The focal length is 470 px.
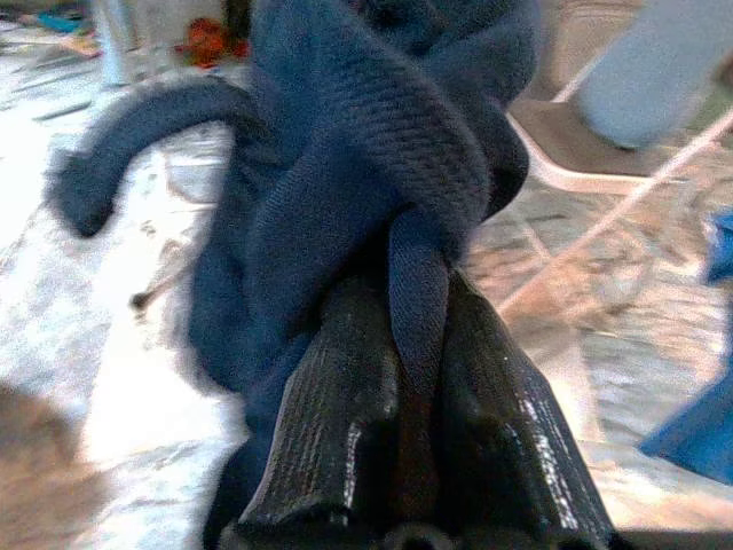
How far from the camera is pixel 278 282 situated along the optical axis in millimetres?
82

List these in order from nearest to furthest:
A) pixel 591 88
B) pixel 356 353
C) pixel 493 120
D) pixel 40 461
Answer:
pixel 356 353 → pixel 493 120 → pixel 40 461 → pixel 591 88

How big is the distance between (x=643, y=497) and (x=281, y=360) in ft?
3.228

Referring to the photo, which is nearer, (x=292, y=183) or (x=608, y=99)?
(x=292, y=183)

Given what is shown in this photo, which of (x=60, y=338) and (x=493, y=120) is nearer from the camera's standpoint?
(x=493, y=120)

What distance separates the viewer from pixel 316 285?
8.0 cm

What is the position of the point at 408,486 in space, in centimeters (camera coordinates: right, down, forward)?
(0.5, 2.9, 6.3)

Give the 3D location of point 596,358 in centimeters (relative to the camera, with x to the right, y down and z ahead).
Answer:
(51.1, 19.6, 104.0)

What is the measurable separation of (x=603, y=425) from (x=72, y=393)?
102.4 centimetres

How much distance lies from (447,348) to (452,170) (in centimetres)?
2.6

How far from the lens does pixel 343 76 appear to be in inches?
2.68

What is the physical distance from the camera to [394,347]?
0.066 meters

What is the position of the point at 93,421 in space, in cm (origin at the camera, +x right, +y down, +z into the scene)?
(-49.5, 27.2, 83.8)

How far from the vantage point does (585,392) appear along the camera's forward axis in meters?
0.972

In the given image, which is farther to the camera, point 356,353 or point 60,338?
point 60,338

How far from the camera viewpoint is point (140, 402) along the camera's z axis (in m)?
0.864

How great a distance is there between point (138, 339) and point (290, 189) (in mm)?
1009

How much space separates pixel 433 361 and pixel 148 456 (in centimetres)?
88.6

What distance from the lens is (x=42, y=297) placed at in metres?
1.019

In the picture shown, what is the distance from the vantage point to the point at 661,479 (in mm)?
862

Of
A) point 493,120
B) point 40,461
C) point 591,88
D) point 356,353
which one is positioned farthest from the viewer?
point 591,88

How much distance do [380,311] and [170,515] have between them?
834 mm

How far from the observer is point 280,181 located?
0.258 ft
